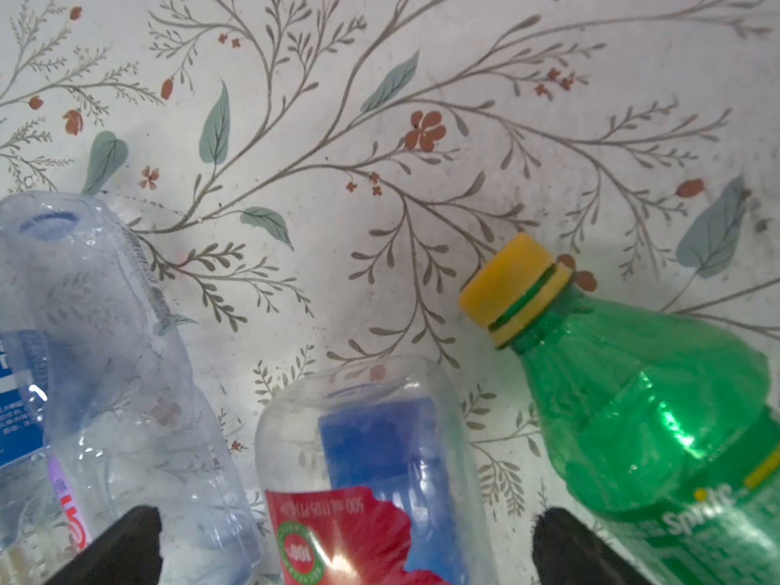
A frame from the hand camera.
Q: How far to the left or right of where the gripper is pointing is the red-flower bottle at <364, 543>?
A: 0.003 meters right.
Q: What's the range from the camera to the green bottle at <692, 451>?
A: 0.094 meters.
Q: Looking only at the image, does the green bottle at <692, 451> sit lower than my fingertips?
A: No.
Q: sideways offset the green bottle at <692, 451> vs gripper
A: 0.081 meters right.
